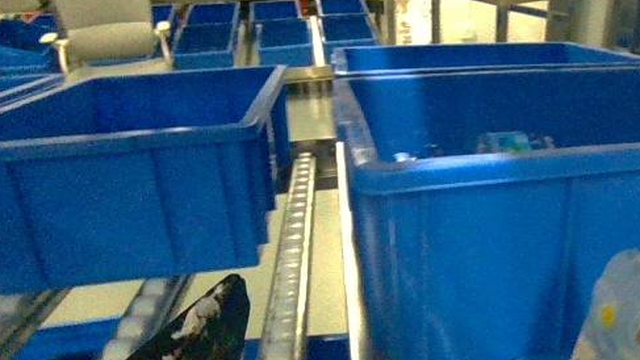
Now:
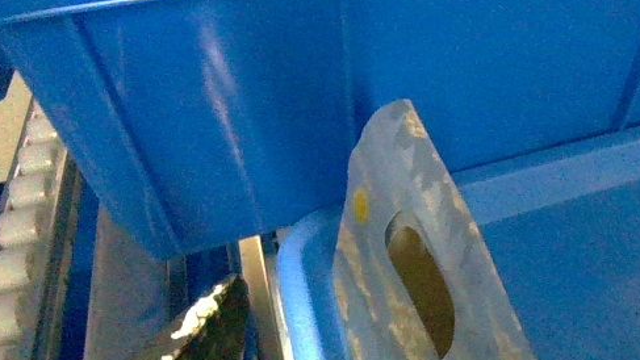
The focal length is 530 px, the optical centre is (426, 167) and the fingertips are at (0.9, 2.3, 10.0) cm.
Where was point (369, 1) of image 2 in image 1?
[587, 197]
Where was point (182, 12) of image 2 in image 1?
[482, 194]
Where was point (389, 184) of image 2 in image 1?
[633, 296]
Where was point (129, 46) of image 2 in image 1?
[449, 213]
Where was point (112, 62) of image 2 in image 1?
[436, 222]
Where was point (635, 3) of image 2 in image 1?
out of view
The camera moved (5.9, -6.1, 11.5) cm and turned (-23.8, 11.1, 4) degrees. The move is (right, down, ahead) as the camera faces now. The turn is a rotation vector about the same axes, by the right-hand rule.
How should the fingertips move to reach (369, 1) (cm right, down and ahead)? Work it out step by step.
Same point in image 1: (587, 197)
Lens distortion: small
With the camera's turn undone = (587, 197) rotated by (23.8, -11.1, -4) degrees = (479, -37)
Parallax in x = 479 − 369 = 110 px
Pixels from centre = 479 − 426 = 53 px
Depth = (focal length × move right − pixels from centre × move ahead) / parallax = (530 × 5.9 − 53 × 11.5) / 110 = (3127 − 609.5) / 110 = 2517.5 / 110 = 22.9 cm
Right of the camera = (x − centre x) × depth / focal length = (369 − 426) × 22.9 / 530 = -2.5 cm
Down from the camera = (y − centre y) × depth / focal length = (1 − 167) × 22.9 / 530 = -7.2 cm
From the fingertips = (right, down, depth) − fingertips = (-2.5, -7.2, 22.9) − (0.9, 2.3, 10.0) = (-3.4, -9.5, 12.9) cm
Would closing now pinch that exact spot? no
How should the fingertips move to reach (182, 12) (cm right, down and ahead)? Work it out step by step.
Same point in image 1: (482, 194)
Lens distortion: small
With the camera's turn undone = (482, 194) rotated by (23.8, -11.1, -4) degrees = (372, -36)
Parallax in x = 372 − 182 = 190 px
Pixels from centre = 372 − 426 = -54 px
Depth = (focal length × move right − pixels from centre × move ahead) / parallax = (530 × 5.9 − (-54) × 11.5) / 190 = (3127 − (-621)) / 190 = 3748 / 190 = 19.7 cm
Right of the camera = (x − centre x) × depth / focal length = (182 − 426) × 19.7 / 530 = -9.1 cm
Down from the camera = (y − centre y) × depth / focal length = (12 − 167) × 19.7 / 530 = -5.8 cm
From the fingertips = (right, down, depth) − fingertips = (-9.1, -5.8, 19.7) − (0.9, 2.3, 10.0) = (-10.0, -8.1, 9.7) cm
Would closing now pinch that exact spot? no
